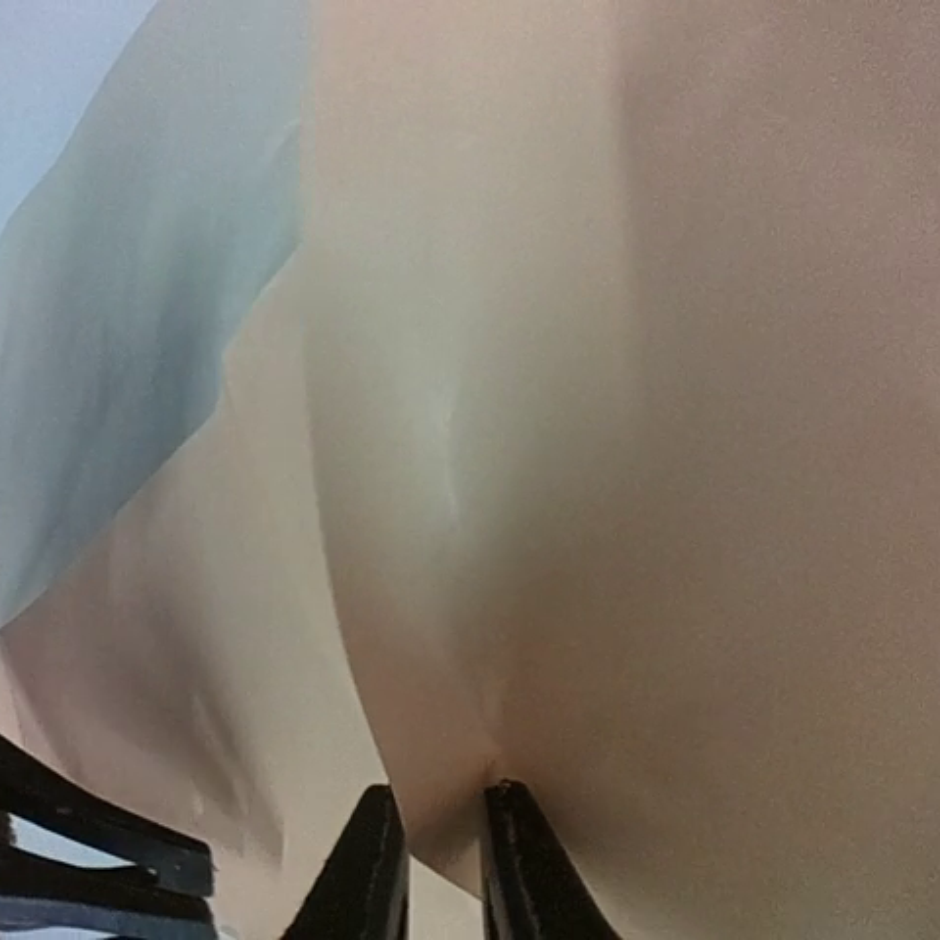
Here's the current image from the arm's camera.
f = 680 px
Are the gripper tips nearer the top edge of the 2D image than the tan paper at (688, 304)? no
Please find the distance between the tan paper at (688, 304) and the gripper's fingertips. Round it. 9 centimeters
